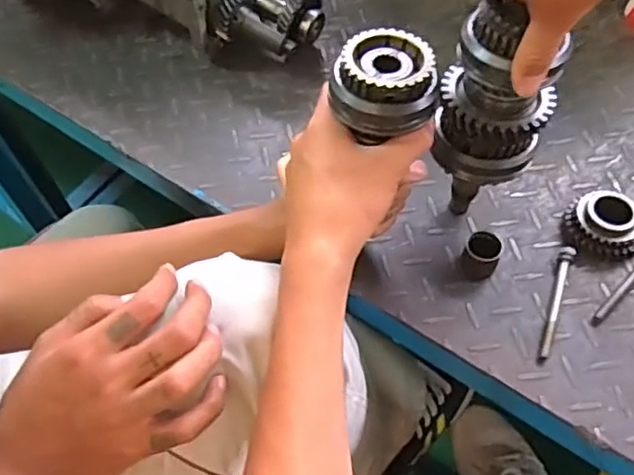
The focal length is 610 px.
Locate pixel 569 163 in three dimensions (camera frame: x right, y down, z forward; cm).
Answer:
(23.5, -6.9, 57.9)

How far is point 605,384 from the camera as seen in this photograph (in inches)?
18.07

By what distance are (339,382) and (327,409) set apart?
0.78 inches

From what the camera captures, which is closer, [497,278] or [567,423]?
[567,423]

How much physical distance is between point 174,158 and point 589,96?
1.370 ft

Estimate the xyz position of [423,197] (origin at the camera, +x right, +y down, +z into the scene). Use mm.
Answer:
(97, -36, 561)

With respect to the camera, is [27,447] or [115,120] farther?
[115,120]

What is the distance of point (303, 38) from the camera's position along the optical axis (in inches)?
24.91

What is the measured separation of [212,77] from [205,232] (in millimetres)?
232

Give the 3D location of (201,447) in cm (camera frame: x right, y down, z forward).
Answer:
(-7.3, 13.3, 38.5)

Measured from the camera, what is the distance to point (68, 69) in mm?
668

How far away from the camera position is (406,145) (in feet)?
1.315

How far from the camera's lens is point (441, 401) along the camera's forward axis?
809 millimetres

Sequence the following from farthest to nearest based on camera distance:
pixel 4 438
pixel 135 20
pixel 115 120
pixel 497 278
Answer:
1. pixel 135 20
2. pixel 115 120
3. pixel 497 278
4. pixel 4 438

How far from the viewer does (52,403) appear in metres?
0.348

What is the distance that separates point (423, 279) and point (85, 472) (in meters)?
0.295

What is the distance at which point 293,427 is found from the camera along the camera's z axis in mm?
321

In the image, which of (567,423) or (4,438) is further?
(567,423)

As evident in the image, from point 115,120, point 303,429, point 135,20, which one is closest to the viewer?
point 303,429

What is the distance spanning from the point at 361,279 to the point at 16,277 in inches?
11.18

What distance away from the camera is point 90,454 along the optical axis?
347 millimetres

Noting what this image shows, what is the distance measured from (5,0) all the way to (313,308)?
24.87 inches

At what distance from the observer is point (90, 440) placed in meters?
0.346
